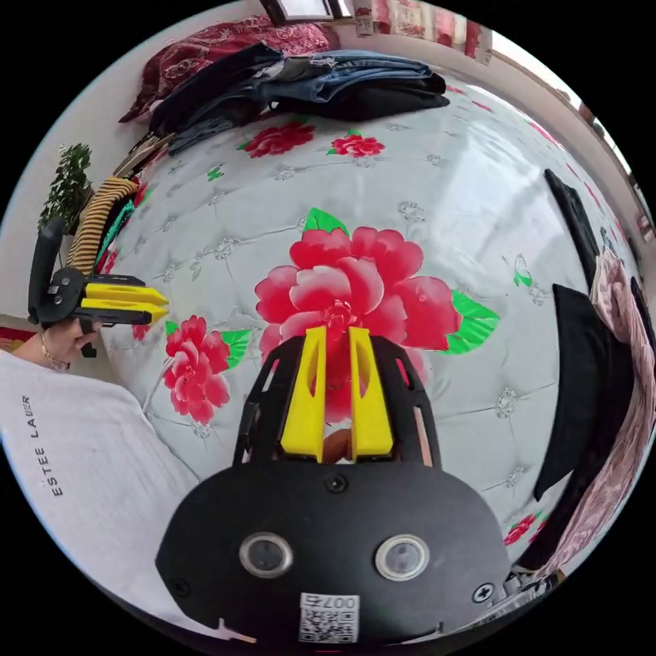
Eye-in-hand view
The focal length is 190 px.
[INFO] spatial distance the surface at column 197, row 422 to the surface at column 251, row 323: 157 mm
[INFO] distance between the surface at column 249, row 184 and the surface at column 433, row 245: 285 mm
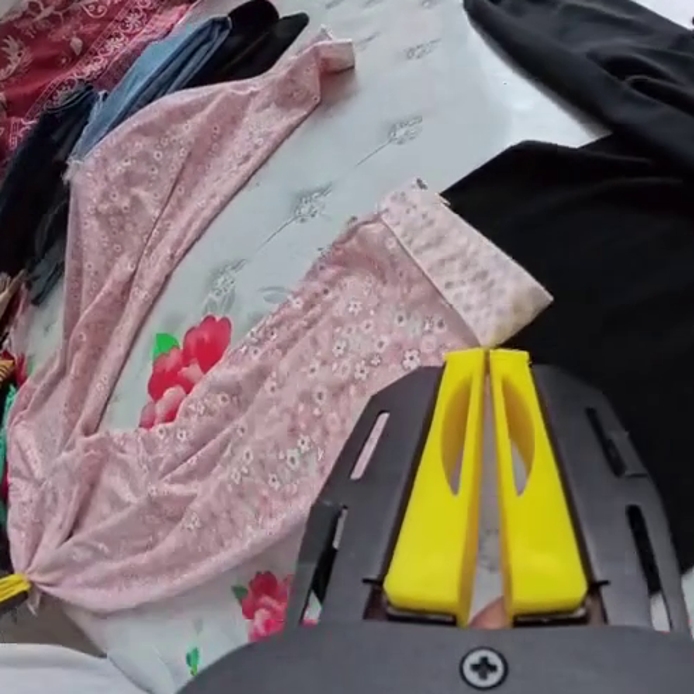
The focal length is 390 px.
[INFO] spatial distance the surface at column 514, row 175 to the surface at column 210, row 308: 326 mm
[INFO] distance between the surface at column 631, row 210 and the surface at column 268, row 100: 498 mm
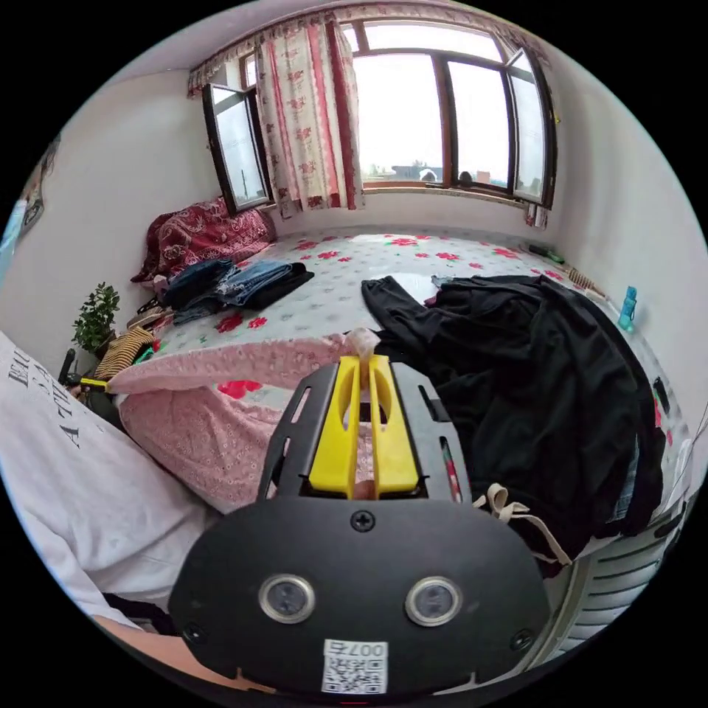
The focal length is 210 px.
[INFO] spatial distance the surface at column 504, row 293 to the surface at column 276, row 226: 2226 mm
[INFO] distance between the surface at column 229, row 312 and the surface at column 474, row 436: 1068 mm
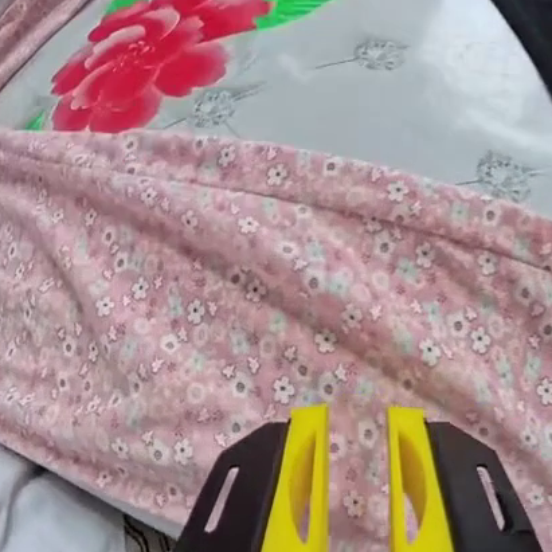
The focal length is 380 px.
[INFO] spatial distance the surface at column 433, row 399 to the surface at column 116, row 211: 263 mm
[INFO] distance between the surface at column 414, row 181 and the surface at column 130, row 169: 205 mm
